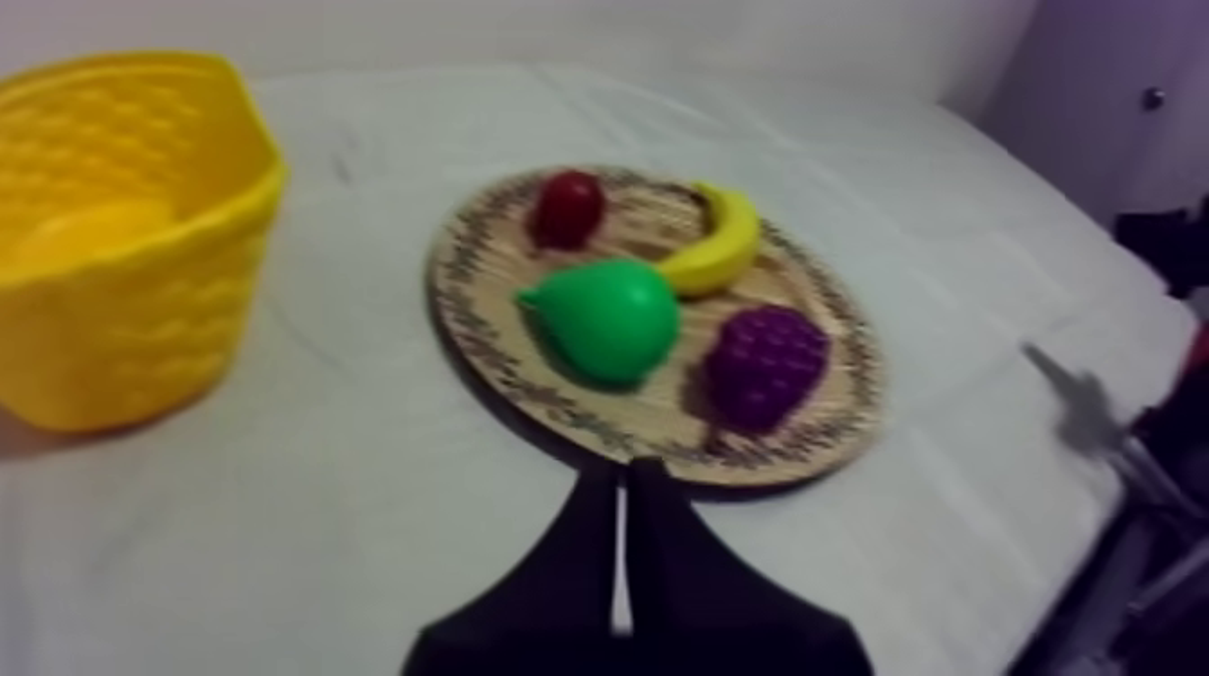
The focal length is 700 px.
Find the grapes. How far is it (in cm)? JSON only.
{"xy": [763, 367], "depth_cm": 37.6}
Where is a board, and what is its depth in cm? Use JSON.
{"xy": [474, 324], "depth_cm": 39.7}
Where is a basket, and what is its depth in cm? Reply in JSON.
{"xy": [114, 252], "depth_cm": 21.4}
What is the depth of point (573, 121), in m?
0.661
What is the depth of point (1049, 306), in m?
0.690
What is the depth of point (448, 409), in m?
0.359
